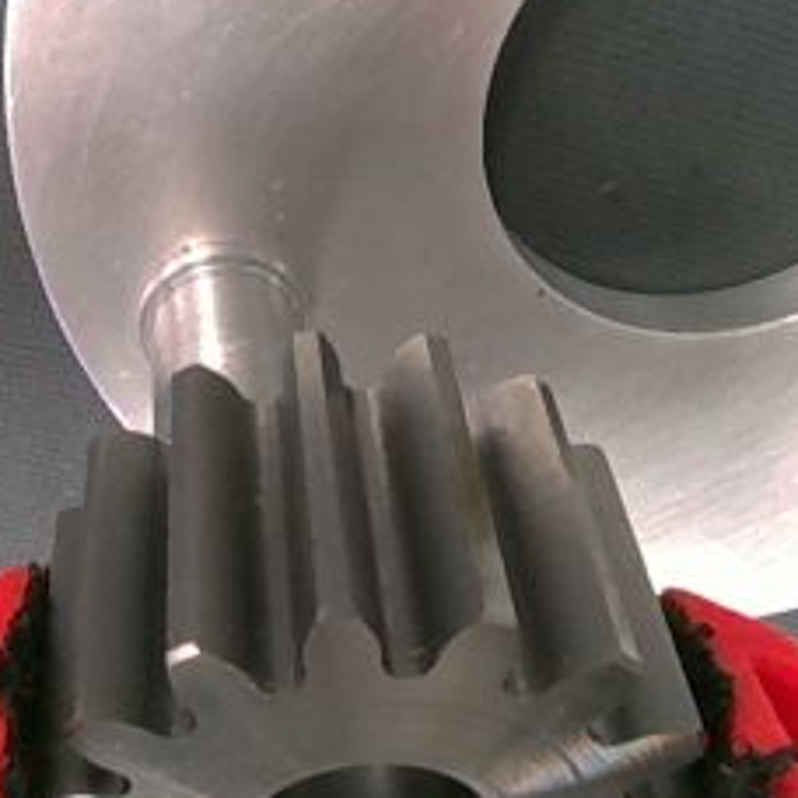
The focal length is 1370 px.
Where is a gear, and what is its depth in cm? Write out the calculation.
Pixel: (376, 705)
Edges: (57, 672), (680, 672)
Size in the image = 680 - 57 = 623 px
Actual size ≈ 3.6 cm
Distance from the camera = focal length * actual size / size in the image = 1370 * 3.6 / 623 = 7.9 cm
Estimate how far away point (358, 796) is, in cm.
8.9
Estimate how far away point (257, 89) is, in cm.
11.9
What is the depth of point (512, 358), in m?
0.137
